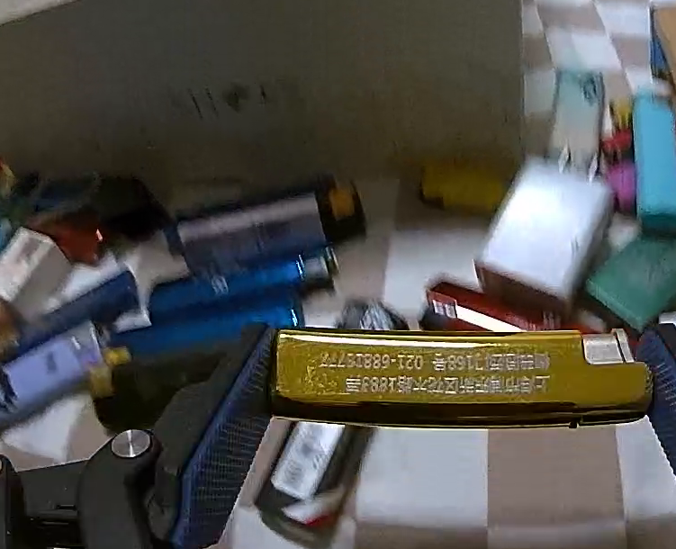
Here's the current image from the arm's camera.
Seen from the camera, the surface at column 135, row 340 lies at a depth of 8.2 inches.
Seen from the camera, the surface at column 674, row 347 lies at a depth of 3.7 inches.
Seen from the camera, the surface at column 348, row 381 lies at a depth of 4.2 inches.
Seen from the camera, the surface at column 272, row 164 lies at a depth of 10.0 inches.
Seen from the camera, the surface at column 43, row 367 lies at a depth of 8.2 inches.
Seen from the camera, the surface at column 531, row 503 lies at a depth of 5.8 inches.
